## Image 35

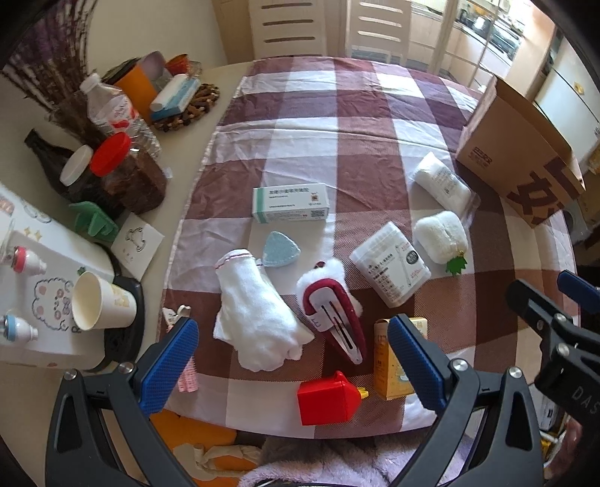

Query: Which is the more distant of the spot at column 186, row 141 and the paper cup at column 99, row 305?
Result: spot at column 186, row 141
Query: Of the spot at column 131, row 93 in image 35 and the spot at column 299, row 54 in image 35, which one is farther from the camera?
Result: spot at column 299, row 54 in image 35
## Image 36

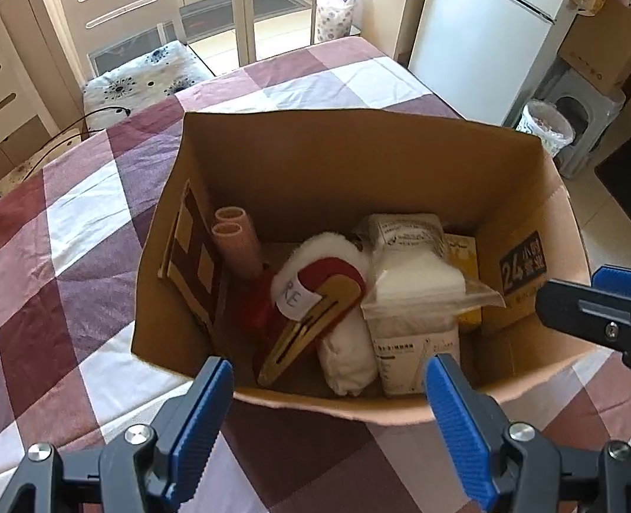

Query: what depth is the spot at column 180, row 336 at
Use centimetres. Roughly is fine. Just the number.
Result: 18
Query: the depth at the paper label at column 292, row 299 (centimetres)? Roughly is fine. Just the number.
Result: 22
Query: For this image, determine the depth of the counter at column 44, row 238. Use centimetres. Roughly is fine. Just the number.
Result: 33
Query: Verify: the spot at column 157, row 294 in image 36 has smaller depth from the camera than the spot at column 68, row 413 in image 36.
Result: Yep
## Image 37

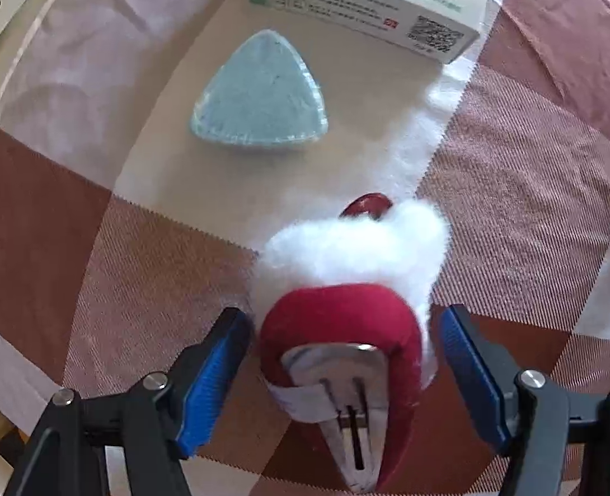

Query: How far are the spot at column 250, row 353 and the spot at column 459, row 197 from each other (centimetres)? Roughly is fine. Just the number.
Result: 10
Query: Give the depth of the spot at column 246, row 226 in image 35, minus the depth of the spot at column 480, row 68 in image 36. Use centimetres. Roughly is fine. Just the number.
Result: -94
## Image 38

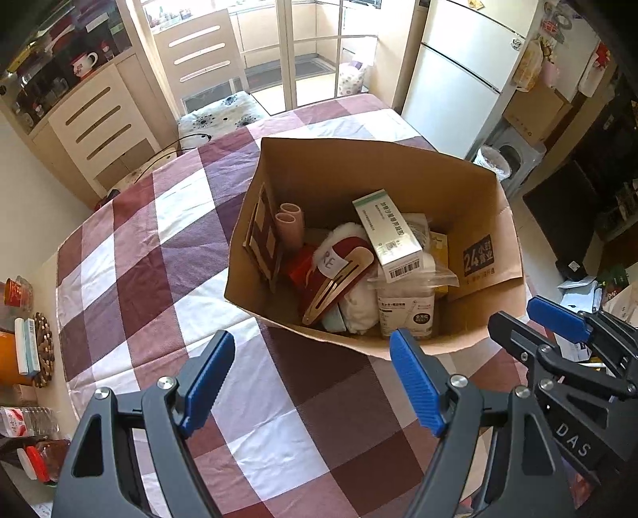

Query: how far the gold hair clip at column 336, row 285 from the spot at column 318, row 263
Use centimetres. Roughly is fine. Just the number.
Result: 3
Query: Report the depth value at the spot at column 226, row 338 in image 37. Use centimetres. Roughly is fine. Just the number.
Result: 10
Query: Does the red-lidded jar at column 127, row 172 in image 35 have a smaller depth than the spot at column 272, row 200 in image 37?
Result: Nope
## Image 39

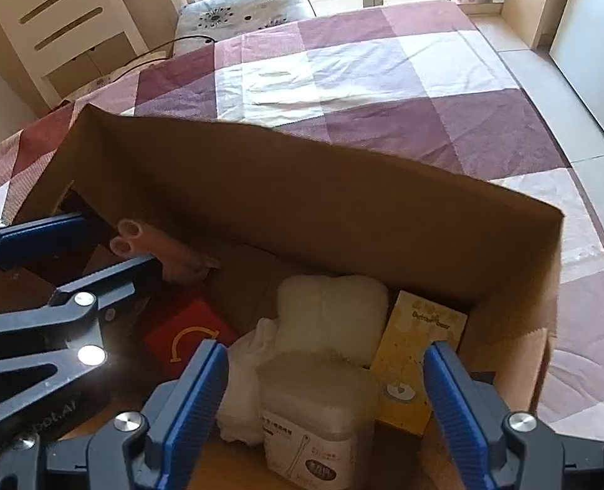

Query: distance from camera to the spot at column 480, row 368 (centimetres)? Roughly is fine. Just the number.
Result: 15
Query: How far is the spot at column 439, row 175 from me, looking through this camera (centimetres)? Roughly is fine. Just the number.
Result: 12
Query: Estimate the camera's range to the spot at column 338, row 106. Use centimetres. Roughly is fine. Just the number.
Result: 35
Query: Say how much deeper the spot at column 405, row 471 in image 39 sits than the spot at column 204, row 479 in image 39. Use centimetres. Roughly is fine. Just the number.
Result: 5
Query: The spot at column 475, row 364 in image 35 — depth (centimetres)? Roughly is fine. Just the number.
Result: 21
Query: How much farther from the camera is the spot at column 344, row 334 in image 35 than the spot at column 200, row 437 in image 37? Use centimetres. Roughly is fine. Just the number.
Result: 15
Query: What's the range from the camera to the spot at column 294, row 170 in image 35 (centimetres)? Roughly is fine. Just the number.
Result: 32
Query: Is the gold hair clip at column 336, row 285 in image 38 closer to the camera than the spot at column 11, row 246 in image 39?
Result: Nope
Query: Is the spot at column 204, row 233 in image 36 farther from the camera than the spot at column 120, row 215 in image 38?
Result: Nope
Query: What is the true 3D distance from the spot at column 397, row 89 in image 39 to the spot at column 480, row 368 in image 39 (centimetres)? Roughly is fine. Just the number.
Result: 29
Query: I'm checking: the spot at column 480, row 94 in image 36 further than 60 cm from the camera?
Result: Yep
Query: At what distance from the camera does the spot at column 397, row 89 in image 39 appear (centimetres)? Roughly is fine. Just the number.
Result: 34
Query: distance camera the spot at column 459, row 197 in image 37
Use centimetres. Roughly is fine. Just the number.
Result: 12
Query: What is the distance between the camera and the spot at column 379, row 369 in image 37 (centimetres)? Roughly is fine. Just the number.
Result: 8
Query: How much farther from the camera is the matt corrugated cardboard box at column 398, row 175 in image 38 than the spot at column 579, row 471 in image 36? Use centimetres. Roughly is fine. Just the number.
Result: 16
